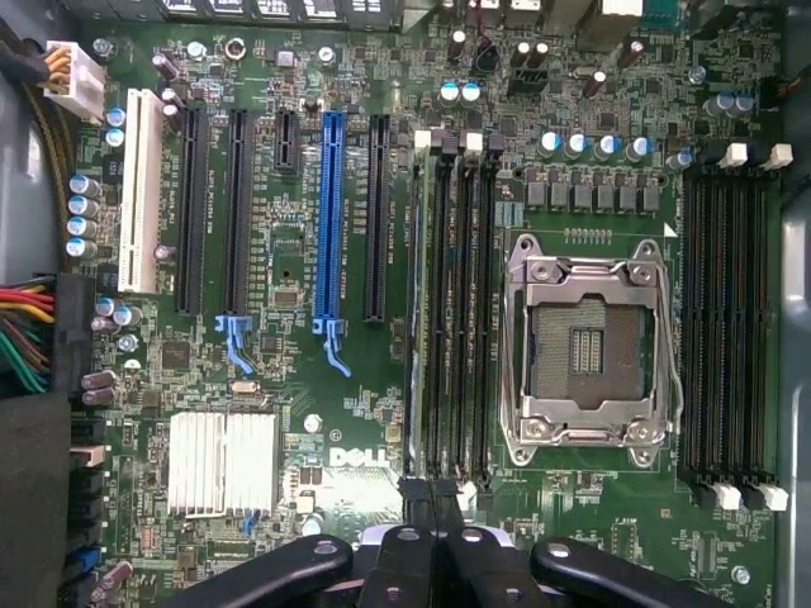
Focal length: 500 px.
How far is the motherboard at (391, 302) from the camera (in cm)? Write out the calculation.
Actual size ~ 30.5 cm
Opposite edges: (97, 301), (775, 304)
Size in the image = sqrt((775 - 97)**2 + (304 - 301)**2) = 678 px
Depth = focal length * actual size / size in the image = 500 * 30.5 / 678 = 22.5 cm
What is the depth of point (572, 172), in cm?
22.8
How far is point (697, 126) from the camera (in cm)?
22.9
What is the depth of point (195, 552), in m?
0.219
